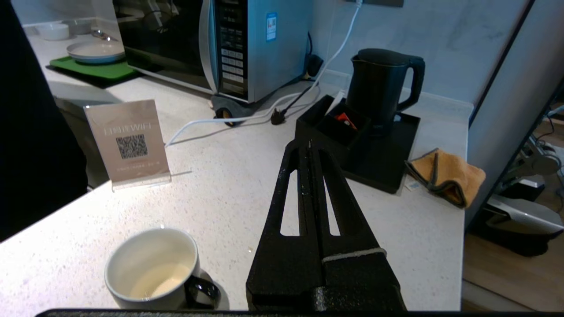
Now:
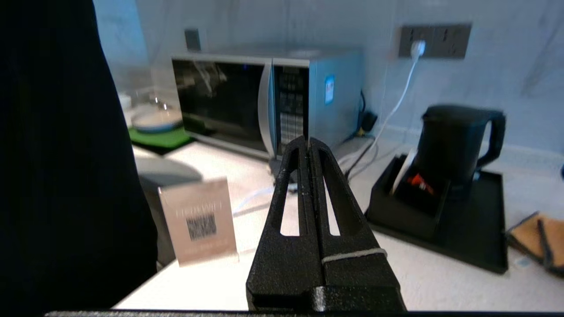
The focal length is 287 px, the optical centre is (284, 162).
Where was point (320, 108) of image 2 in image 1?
[260, 45]
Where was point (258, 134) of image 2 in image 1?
[201, 70]
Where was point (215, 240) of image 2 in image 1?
[146, 159]
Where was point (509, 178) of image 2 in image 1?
[425, 122]
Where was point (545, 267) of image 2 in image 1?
[428, 188]
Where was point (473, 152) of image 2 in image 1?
[394, 95]
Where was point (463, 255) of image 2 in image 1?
[367, 178]
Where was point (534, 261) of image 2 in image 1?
[422, 184]
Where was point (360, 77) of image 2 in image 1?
[306, 18]
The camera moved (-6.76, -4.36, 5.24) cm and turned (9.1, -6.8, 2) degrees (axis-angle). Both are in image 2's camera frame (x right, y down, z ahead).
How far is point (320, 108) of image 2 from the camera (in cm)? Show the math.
Match in image 1: (260, 45)
Lens distortion: small
With the camera's turn undone = (260, 45) rotated by (-9.1, 6.8, -2) degrees = (291, 96)
Disparity in x = 291 - 320 = -29 px
Pixels from centre = 291 - 284 = 7 px
Depth = (focal length * move right - pixels from centre * move ahead) / disparity = (287 * (-6.76) - 7 * 5.24) / (-29) = (-1940.12 - 36.68) / (-29) = -1976.8 / (-29) = 68.2 cm
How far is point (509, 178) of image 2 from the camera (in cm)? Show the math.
Match in image 1: (425, 122)
Lens distortion: small
With the camera's turn undone = (425, 122) rotated by (-9.1, 6.8, -2) degrees = (467, 161)
Disparity in x = 467 - 509 = -42 px
Pixels from centre = 467 - 284 = 183 px
Depth = (focal length * move right - pixels from centre * move ahead) / disparity = (287 * (-6.76) - 183 * 5.24) / (-42) = (-1940.12 - 958.92) / (-42) = -2899.04 / (-42) = 69.0 cm
